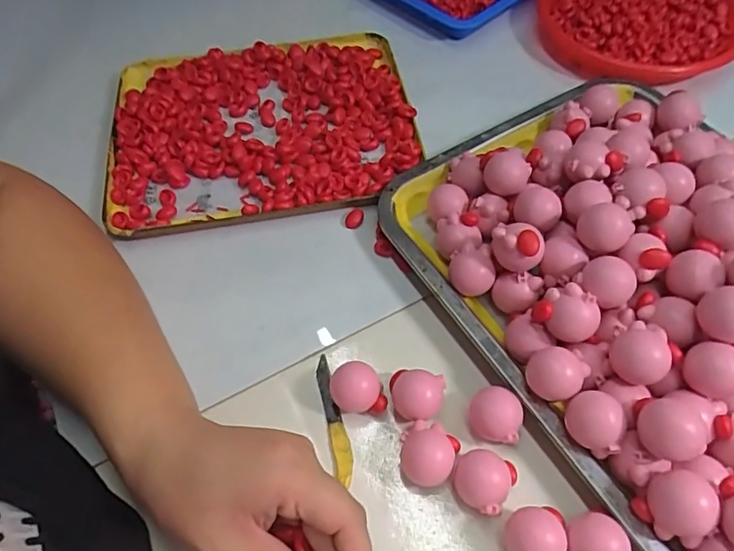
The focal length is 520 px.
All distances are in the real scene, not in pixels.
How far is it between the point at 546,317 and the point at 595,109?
0.217 m

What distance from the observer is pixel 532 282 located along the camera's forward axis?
0.325m

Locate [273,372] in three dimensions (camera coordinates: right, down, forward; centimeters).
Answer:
(-6.0, 6.3, 33.8)

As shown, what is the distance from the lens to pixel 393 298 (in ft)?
1.174

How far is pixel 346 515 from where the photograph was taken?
22.5cm

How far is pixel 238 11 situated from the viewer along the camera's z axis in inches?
27.76

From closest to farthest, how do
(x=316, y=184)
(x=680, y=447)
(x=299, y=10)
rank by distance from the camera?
(x=680, y=447), (x=316, y=184), (x=299, y=10)

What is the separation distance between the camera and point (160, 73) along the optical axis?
0.483 m

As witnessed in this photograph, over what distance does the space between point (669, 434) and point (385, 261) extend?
20.2 cm

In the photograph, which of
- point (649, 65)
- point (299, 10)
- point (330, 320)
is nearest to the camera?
point (330, 320)

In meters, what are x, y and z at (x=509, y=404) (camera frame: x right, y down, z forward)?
(0.078, 0.071, 0.287)

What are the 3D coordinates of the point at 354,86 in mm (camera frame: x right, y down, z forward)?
(-11, -169, 466)

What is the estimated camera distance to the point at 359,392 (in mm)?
304

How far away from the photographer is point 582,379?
28.5cm

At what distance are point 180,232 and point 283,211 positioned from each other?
0.078 metres

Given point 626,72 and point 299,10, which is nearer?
point 626,72

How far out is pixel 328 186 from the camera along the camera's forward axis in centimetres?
39.7

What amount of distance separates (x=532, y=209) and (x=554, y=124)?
4.64 inches

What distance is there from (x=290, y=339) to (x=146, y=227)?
0.472 feet

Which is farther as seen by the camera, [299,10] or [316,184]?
[299,10]

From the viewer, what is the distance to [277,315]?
360mm

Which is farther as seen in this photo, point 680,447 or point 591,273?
point 591,273

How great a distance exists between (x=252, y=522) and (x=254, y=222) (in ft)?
0.726
